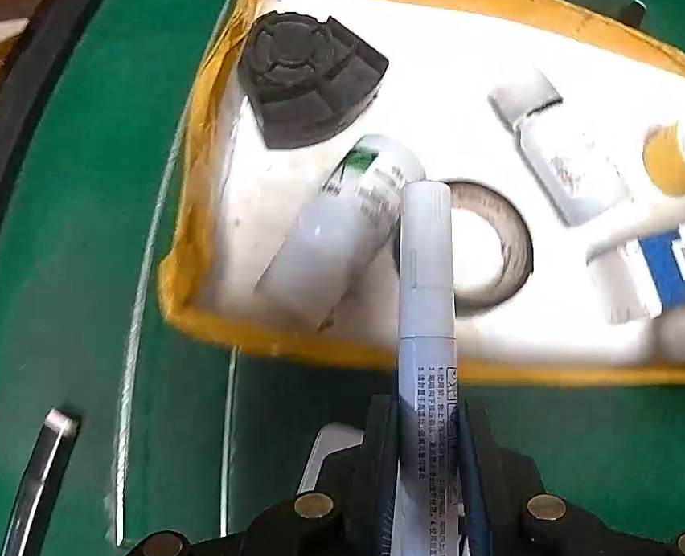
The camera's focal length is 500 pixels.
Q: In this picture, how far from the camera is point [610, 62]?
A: 23.6 centimetres.
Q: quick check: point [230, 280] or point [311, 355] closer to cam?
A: The closer one is point [311, 355].
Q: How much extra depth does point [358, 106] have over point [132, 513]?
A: 3.4 centimetres behind.
